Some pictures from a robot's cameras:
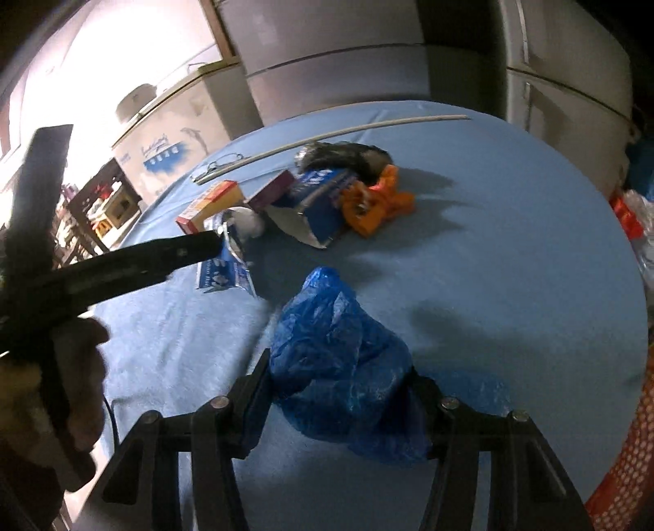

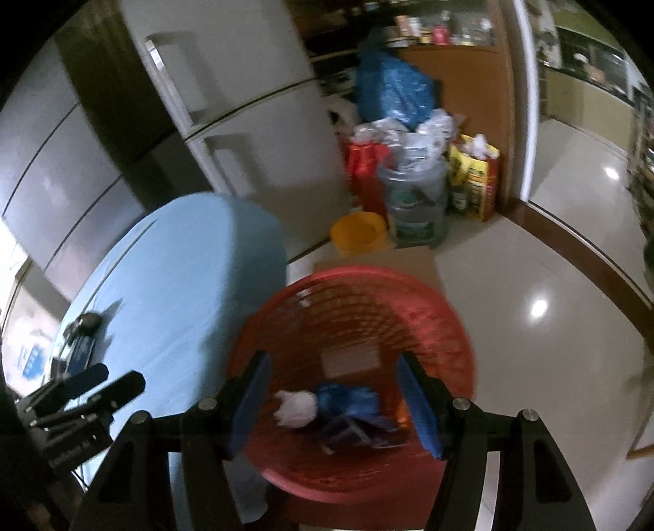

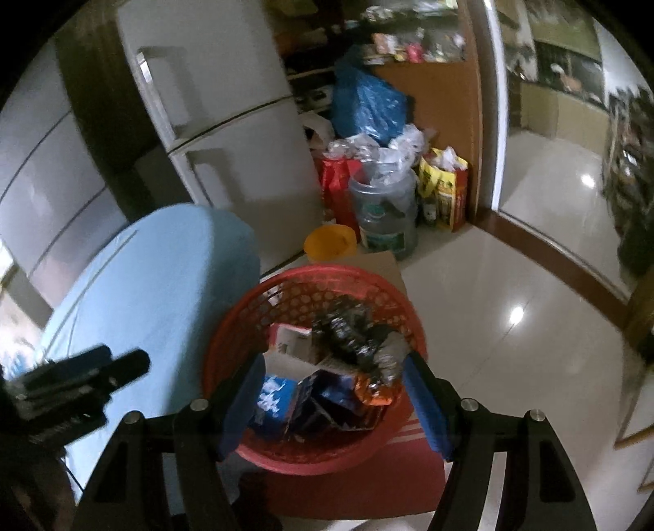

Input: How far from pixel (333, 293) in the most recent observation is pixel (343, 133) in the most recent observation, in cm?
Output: 111.4 cm
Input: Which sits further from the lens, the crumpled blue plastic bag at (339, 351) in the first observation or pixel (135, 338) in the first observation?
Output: pixel (135, 338) in the first observation
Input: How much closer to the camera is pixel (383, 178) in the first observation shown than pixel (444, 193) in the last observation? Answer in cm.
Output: 73.6 cm
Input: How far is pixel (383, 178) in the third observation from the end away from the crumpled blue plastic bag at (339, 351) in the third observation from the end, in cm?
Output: 18.1 cm
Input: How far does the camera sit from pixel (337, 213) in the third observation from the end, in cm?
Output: 22.0 cm
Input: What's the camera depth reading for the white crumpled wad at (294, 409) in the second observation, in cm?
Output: 25.5 cm
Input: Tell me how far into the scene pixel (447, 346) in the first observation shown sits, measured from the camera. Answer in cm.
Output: 14.5 cm
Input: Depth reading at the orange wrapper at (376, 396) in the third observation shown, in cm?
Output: 24.1 cm
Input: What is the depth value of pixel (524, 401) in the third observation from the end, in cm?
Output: 10.8 cm
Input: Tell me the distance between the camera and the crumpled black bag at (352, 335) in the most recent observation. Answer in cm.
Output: 23.7 cm
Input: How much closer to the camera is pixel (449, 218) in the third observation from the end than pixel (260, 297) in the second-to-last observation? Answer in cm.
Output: 8.8 cm
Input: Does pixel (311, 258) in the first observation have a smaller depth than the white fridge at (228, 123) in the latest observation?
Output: yes
